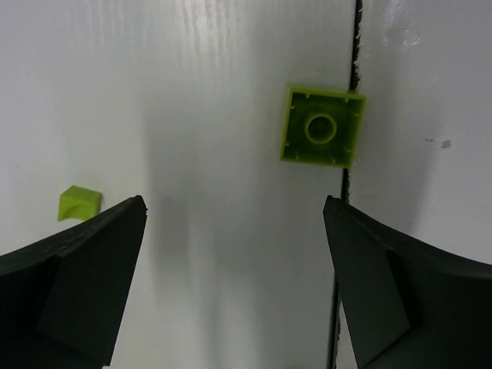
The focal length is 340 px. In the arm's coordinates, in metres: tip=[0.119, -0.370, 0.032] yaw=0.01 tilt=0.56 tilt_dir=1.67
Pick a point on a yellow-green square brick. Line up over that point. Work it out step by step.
Yellow-green square brick: pixel (321, 127)
Going straight down, the gripper lands at: (238, 183)
Offset right in the picture ≈ 0.037 m
Offset up in the picture ≈ 0.033 m
Picture right, in the arm's axes = (cos(yaw), sin(yaw)) = (cos(0.01), sin(0.01)) = (1.000, 0.010)
Picture up, in the arm's axes = (-sin(yaw), cos(yaw)) = (-0.010, 1.000)
Move = offset right × picture right + offset up × picture up = 0.037 × (1.000, 0.010) + 0.033 × (-0.010, 1.000) = (0.037, 0.033) m
Target = tip + move = (0.119, -0.370) + (0.037, 0.033) = (0.156, -0.337) m
Distance to move = √(0.037² + 0.033²) = 0.050 m
Lined up already (within 0.02 m)? 0.050 ≥ 0.02, so no
